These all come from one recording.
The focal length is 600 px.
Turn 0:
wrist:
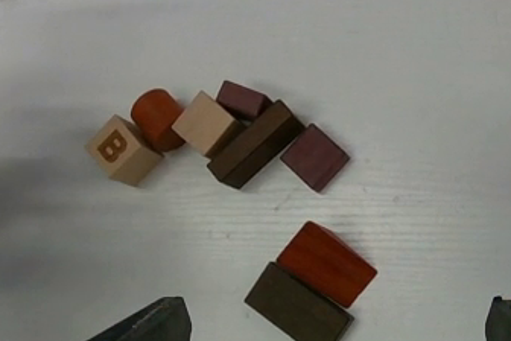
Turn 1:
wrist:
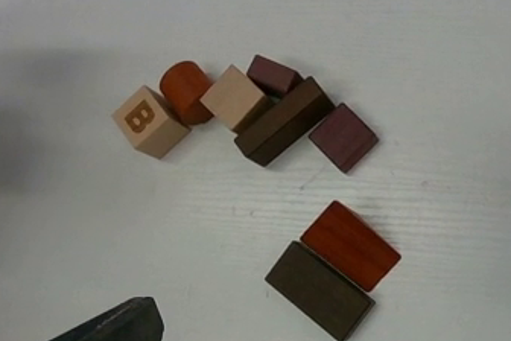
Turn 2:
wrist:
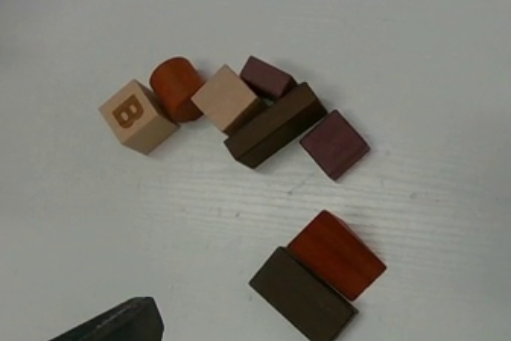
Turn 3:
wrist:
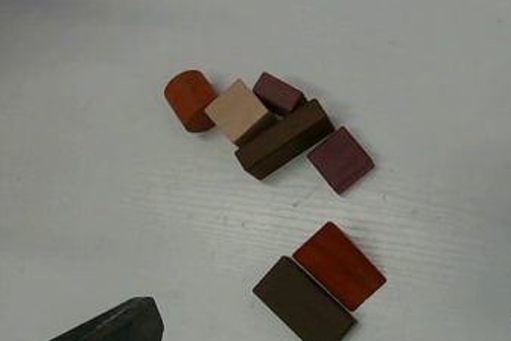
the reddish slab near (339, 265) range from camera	347 mm
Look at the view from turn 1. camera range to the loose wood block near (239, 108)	352 mm
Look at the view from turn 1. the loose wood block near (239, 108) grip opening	33 mm
